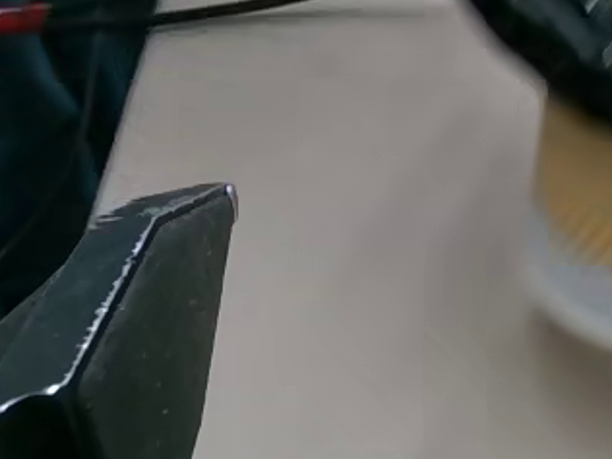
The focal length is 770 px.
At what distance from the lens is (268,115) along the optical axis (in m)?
0.28

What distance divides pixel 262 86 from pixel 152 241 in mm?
221

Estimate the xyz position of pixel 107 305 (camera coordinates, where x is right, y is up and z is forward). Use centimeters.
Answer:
(-1.6, -0.6, 6.8)

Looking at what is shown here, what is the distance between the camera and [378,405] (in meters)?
0.20

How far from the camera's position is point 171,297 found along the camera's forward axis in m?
0.08

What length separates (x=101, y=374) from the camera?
64mm

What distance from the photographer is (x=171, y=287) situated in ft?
0.26

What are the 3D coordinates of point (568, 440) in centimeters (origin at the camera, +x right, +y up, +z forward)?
(6.7, -5.4, 19.2)

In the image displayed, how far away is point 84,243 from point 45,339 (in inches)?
0.52

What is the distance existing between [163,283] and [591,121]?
0.358 feet

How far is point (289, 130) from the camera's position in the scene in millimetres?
276

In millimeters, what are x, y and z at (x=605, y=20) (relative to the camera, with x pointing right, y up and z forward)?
(59, 41, 143)

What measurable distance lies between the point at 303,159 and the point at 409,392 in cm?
9.5

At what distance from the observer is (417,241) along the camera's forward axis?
23.6cm

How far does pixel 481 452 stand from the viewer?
0.634ft

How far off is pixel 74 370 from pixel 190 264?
0.03m

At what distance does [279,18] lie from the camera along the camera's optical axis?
1.021 feet

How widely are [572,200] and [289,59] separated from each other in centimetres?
15.6
